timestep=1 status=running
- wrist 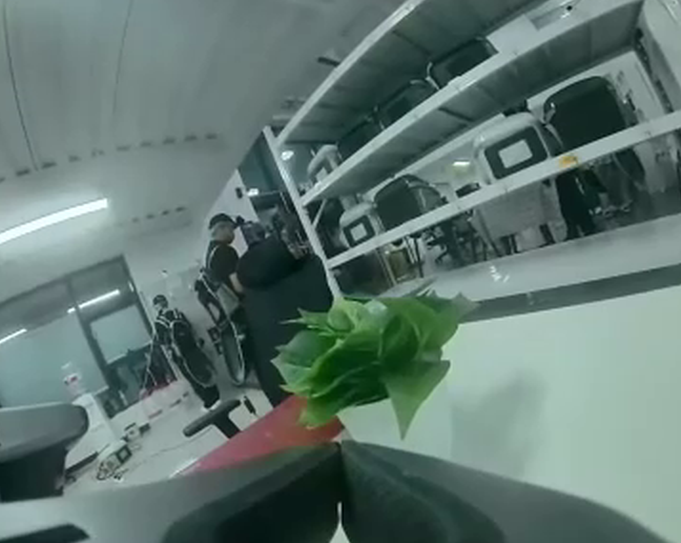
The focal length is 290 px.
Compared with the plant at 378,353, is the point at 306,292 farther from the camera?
yes
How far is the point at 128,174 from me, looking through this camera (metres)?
approx. 2.73m
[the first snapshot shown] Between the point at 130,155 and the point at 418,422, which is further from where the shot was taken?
the point at 130,155
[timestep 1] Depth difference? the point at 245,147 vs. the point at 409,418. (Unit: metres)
approx. 3.14m
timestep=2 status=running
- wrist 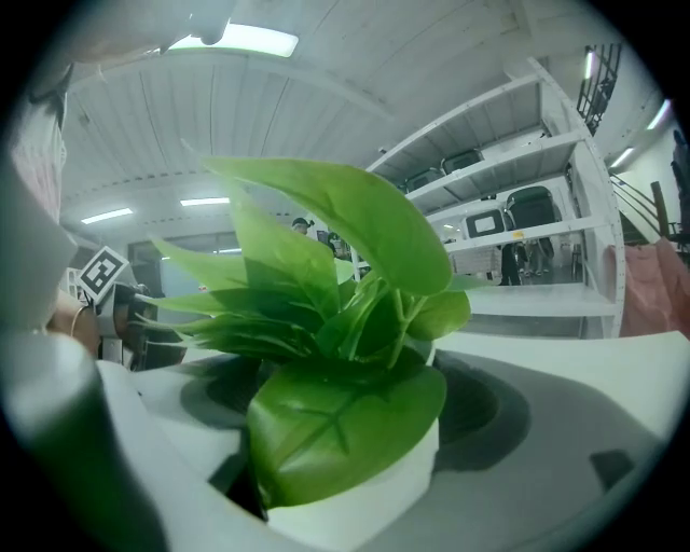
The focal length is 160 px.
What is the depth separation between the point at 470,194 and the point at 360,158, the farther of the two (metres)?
approx. 1.36m
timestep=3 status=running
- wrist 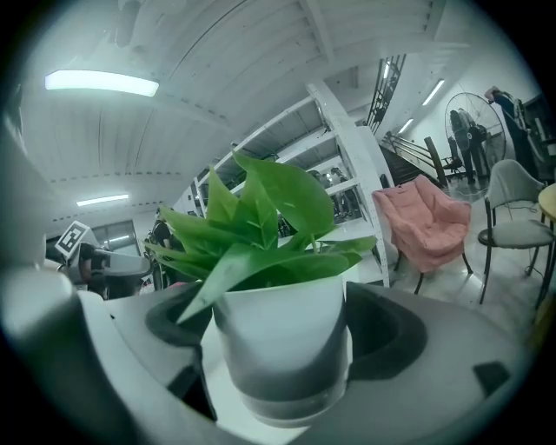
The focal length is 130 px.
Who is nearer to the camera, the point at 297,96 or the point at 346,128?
the point at 346,128
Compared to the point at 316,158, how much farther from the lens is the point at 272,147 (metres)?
approx. 0.25m
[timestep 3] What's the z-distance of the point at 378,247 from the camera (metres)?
approx. 0.85m
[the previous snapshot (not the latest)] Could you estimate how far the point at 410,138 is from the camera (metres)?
approx. 0.95m
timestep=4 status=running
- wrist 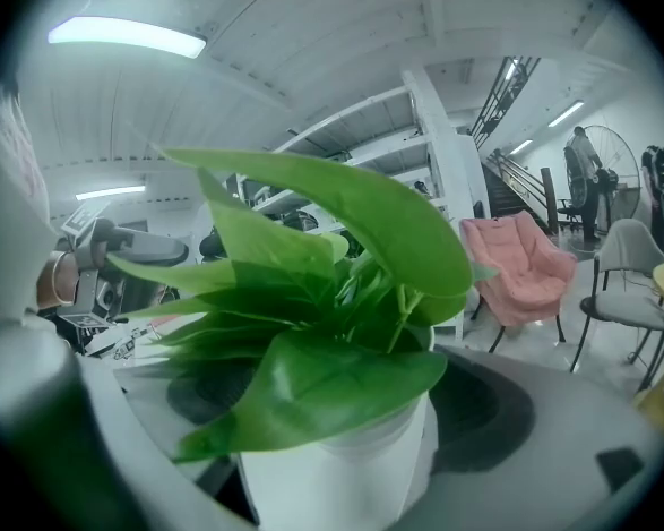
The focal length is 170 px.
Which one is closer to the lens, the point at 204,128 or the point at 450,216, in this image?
the point at 450,216
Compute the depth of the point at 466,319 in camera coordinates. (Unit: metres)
approx. 1.20m
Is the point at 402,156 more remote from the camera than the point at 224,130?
no
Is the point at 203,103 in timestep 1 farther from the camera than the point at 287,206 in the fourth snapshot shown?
yes
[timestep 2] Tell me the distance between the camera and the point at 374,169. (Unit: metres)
approx. 1.31m
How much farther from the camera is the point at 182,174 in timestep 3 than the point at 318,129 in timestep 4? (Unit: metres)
1.66m
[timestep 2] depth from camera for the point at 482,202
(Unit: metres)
approx. 0.81m
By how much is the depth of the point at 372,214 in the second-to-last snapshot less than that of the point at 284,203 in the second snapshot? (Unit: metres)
2.97m
